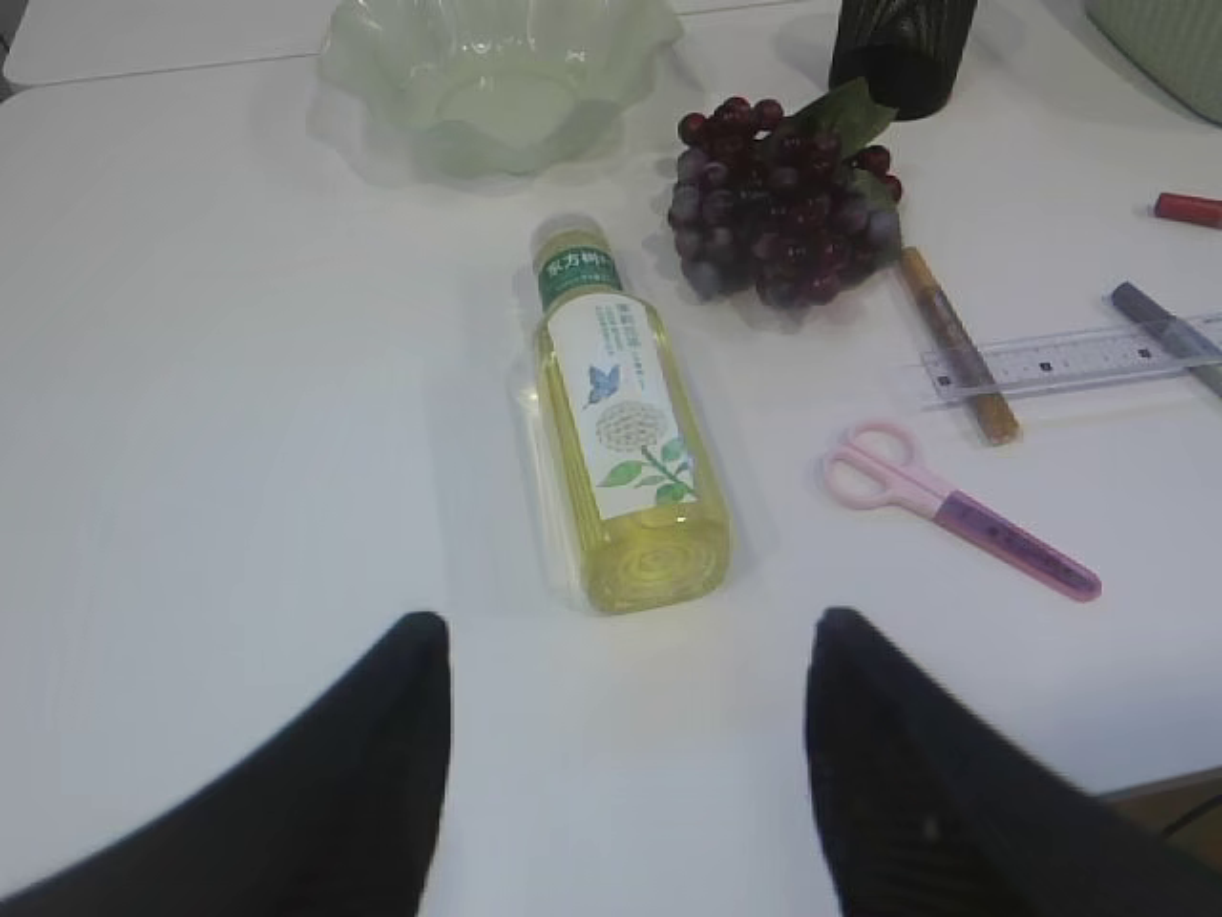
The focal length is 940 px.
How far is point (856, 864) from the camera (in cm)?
10.1
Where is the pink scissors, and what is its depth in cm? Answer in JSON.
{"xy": [913, 488], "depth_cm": 42.0}
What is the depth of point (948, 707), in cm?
9.3
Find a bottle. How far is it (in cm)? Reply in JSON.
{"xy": [652, 516], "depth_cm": 34.3}
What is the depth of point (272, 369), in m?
0.474
